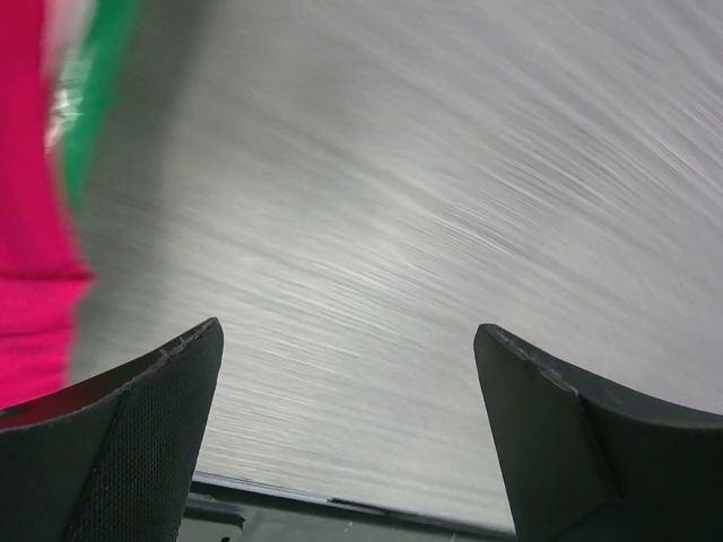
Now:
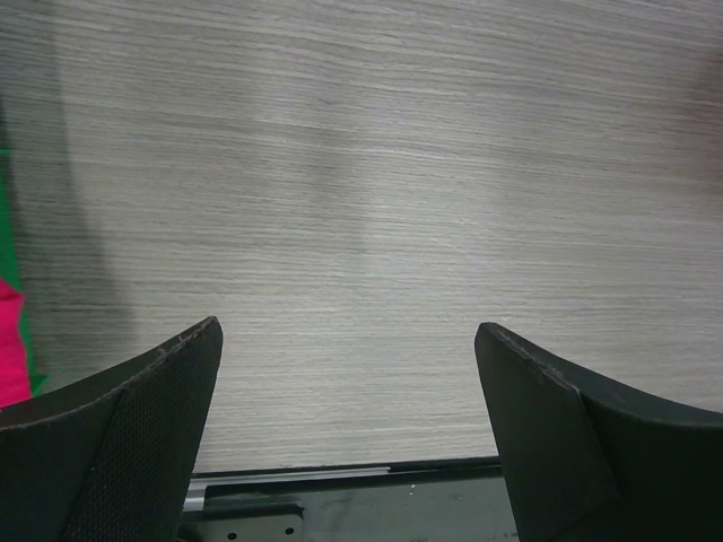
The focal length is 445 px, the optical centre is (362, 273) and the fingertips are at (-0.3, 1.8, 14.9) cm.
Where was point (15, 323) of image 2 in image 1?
[78, 306]
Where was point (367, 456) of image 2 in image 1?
[323, 488]
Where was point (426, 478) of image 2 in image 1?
[364, 518]
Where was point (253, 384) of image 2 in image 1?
[249, 398]
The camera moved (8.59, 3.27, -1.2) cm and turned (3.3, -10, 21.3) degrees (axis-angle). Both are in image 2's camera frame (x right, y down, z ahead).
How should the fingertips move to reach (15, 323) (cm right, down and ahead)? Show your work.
Match in image 1: (78, 306)
Lens distortion: small
Without the rotation = (78, 306) rotated by (-3.3, 10, -21.3) degrees = (206, 408)
Disparity in x = 206 − 15 = 191 px
Pixels from centre = 206 − 362 = -156 px
Depth = (focal length × move right − pixels from centre × move ahead) / disparity = (445 × 8.59 − (-156) × (-1.2)) / 191 = (3822.55 − 187.2) / 191 = 3635.35 / 191 = 19.0 cm
Right of the camera ≈ -15.1 cm
Down from the camera ≈ 2.2 cm
Offset = (right, down, depth) − fingertips = (-15.1, 2.2, 19.0) − (-0.3, 1.8, 14.9) = (-14.8, 0.4, 4.1) cm
If I closed now, would that point be between the fingertips? no
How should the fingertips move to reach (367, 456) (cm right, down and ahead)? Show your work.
Match in image 1: (323, 488)
Lens distortion: small
Without the rotation = (323, 488) rotated by (-3.3, 10, -21.3) degrees = (489, 509)
Disparity in x = 489 − 367 = 122 px
Pixels from centre = 489 − 362 = 127 px
Depth = (focal length × move right − pixels from centre × move ahead) / disparity = (445 × 8.59 − 127 × (-1.2)) / 122 = (3822.55 − (-152.4)) / 122 = 3974.95 / 122 = 32.6 cm
Right of the camera = (x − centre x) × depth / focal length = (367 − 362) × 32.6 / 445 = 0.4 cm
Down from the camera = (y − centre y) × depth / focal length = (456 − 273) × 32.6 / 445 = 13.4 cm
Offset = (right, down, depth) − fingertips = (0.4, 13.4, 32.6) − (-0.3, 1.8, 14.9) = (0.7, 11.6, 17.7) cm
If I closed now, would that point be between the fingertips? no
